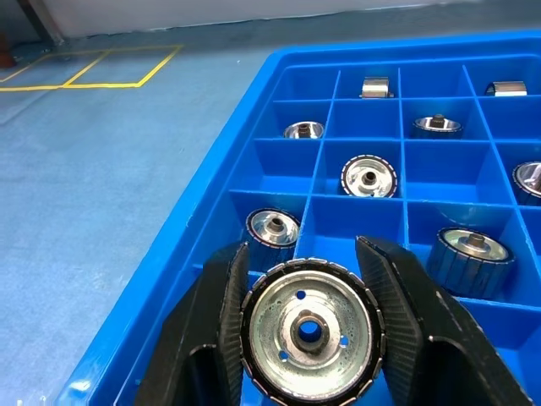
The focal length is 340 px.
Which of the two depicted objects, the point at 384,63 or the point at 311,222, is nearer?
the point at 311,222

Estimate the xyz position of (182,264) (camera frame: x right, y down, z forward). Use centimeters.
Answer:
(-4.3, 2.9, 16.0)

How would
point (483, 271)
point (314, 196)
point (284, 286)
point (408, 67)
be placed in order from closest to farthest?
point (284, 286)
point (483, 271)
point (314, 196)
point (408, 67)

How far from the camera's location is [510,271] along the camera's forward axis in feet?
0.511

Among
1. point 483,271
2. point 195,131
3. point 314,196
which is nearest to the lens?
point 483,271

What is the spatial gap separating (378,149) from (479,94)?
117mm

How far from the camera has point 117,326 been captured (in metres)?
0.130

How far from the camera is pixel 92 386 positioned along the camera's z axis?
115 mm

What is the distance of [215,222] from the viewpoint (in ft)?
0.620

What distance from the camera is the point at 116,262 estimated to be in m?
0.234

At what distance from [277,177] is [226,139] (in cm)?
5.4

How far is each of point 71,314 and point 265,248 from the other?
0.442 ft

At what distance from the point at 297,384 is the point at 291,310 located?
1.8 cm

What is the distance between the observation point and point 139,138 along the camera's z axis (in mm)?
356

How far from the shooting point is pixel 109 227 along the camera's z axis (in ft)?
0.858

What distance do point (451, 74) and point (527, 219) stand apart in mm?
152

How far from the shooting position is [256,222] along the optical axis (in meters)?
0.193

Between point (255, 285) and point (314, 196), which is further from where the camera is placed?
point (314, 196)

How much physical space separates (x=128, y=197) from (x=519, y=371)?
0.921 feet

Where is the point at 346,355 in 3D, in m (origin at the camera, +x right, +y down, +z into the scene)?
(0.018, 0.037, 0.081)

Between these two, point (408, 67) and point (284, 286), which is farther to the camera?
point (408, 67)

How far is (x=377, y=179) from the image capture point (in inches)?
7.99

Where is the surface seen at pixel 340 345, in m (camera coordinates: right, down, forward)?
(0.017, 0.035, 0.082)
